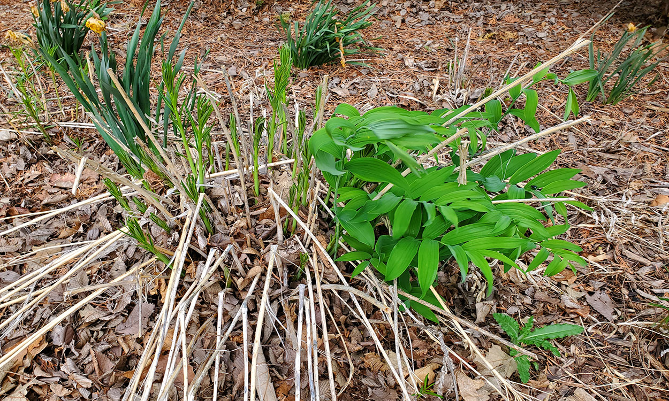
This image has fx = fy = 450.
The green foliage clump located at (439, 200) — depth? Round it. Write numbers in words. Answer: Seventy-four centimetres.
Give me the depth of the dry tan stalk located at (232, 148). Round it. Write numbers in words. Answer: Ninety-eight centimetres.
I'd like the distance from the camera to the green strap-shaped leaf located at (427, 263). Round it. Write numbers in words. Answer: Seventy-four centimetres.
Under 120 centimetres from the camera, the broad green leaf located at (375, 171)? Answer: Yes.
